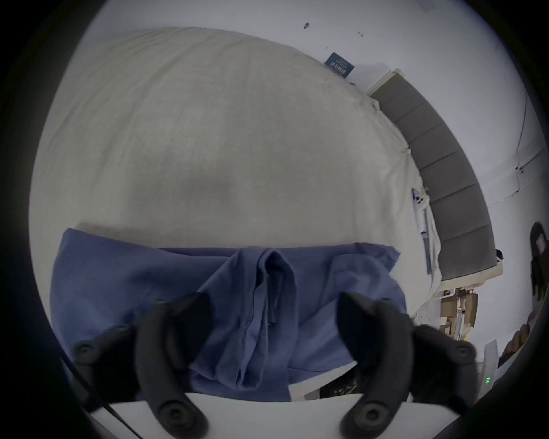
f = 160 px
**How much larger is the depth of pixel (255,170) than that of pixel (206,333)? Roughly is fine.**
approx. 98 mm

**How much larger is the depth of pixel (322,94) than that of pixel (311,133)? Roughly is fine.**
approx. 94 mm

**How far away does pixel (406,260) sit from the point where this was shot? Roughly is fine.**
approx. 310 mm

**What is the distance between the camera and pixel (345,183)? Roughly is fine.**
approx. 255 mm

**Kindly provide the distance between pixel (322,94) and pixel (255,170). Roughly is fine.**
approx. 366 mm

